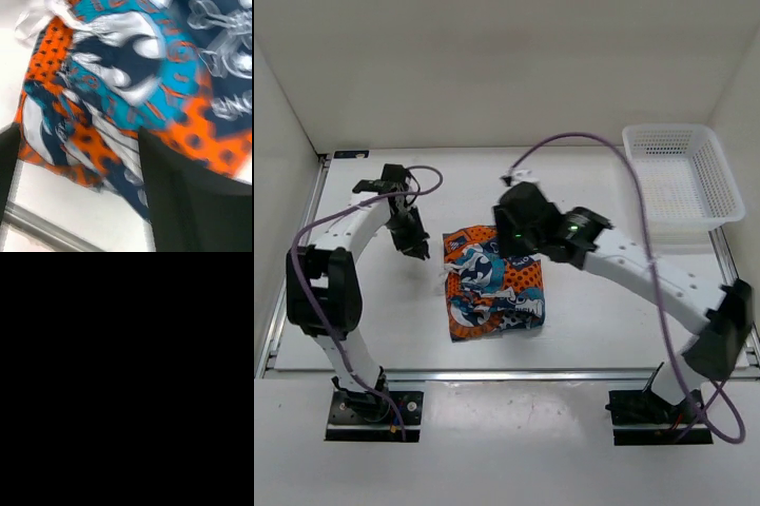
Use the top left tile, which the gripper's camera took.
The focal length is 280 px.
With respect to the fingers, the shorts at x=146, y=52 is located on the right.
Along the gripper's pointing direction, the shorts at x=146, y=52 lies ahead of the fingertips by 4.0 inches.
